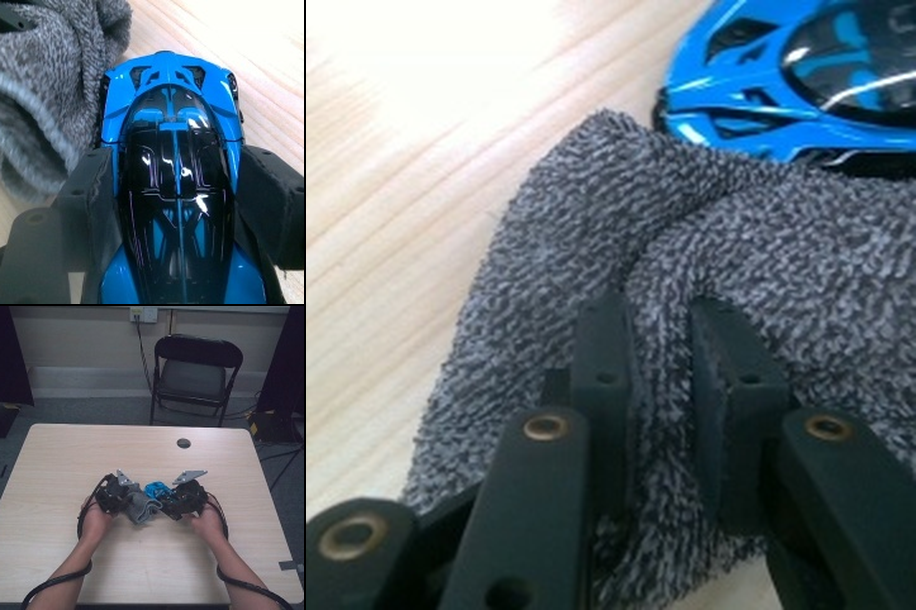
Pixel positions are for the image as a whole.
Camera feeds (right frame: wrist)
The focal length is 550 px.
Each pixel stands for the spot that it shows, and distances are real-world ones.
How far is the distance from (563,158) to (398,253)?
0.257 feet

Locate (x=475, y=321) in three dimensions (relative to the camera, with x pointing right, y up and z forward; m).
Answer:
(-0.023, -0.003, 0.091)

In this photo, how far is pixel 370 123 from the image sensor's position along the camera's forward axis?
0.175 meters

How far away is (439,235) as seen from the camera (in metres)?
0.156

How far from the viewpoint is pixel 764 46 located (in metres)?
0.142

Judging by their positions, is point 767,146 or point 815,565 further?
point 767,146

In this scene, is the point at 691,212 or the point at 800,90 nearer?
the point at 691,212

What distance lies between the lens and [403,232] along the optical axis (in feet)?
0.516

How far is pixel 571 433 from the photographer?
64 millimetres

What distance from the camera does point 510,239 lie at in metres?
0.095

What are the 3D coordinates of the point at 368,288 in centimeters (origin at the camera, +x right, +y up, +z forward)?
(-6.7, 0.5, 15.1)

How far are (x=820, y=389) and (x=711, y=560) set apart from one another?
0.098 ft

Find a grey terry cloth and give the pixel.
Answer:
(853, 268)

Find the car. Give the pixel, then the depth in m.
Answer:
(838, 70), 0.134 m

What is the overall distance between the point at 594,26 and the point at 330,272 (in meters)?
0.115

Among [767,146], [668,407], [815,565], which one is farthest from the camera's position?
[767,146]

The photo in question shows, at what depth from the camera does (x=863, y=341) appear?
0.258ft

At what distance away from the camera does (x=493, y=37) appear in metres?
0.185
